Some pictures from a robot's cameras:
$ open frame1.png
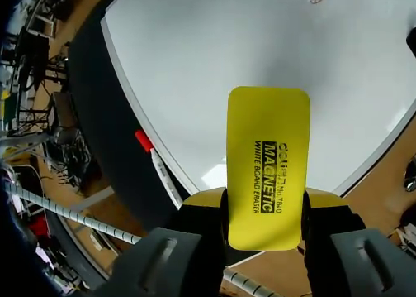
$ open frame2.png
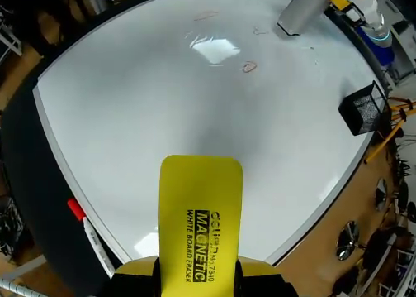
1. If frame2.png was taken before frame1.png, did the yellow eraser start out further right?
no
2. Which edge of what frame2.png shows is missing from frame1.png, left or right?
right
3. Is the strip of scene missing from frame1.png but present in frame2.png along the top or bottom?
top
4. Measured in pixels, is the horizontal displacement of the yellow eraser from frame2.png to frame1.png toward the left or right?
right
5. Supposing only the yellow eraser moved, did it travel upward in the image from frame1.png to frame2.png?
no
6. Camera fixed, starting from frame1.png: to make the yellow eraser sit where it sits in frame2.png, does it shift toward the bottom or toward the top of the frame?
toward the bottom
